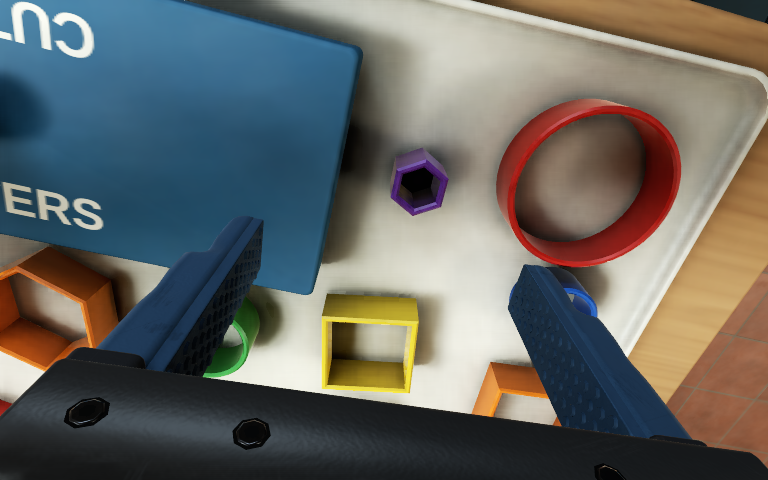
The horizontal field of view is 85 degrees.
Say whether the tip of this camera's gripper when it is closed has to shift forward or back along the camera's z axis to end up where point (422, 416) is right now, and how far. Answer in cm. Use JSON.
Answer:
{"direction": "back", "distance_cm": 8.9}

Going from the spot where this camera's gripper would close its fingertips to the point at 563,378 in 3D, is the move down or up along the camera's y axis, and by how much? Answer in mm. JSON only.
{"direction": "down", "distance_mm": 28}

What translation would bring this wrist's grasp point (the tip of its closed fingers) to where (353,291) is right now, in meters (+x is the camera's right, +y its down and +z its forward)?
(-0.022, 0.023, 0.111)

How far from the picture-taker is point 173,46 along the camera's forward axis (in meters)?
0.173

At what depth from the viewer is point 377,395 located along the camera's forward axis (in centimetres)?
30.2

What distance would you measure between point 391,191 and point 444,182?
2.7 cm

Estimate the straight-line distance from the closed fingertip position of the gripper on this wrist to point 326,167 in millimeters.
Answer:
67

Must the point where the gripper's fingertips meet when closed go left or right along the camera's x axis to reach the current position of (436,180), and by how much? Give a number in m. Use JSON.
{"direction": "right", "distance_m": 0.024}

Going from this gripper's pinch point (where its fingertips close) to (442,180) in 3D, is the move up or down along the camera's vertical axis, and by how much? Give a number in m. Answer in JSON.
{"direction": "up", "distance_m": 0.038}

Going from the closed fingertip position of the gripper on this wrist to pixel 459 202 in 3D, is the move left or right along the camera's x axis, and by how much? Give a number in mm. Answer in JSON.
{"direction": "right", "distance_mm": 40}

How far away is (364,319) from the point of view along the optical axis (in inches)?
9.54

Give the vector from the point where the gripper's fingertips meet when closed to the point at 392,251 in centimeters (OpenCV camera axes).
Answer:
(0.2, -0.2, 9.9)

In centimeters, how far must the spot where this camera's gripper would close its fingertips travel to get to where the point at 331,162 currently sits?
6.7

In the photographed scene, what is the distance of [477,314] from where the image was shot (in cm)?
27.1

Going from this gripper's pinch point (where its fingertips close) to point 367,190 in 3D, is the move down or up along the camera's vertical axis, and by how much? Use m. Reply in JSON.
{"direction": "up", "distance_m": 0.037}

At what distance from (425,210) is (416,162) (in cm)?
2.5

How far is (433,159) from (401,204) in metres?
0.031

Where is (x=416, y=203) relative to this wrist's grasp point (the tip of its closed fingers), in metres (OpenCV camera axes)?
(0.014, -0.028, 0.066)

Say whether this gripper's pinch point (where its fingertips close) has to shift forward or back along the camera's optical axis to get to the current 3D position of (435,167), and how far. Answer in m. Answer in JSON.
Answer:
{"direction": "forward", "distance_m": 0.051}

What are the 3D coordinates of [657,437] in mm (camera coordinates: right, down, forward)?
(55, 40, 84)
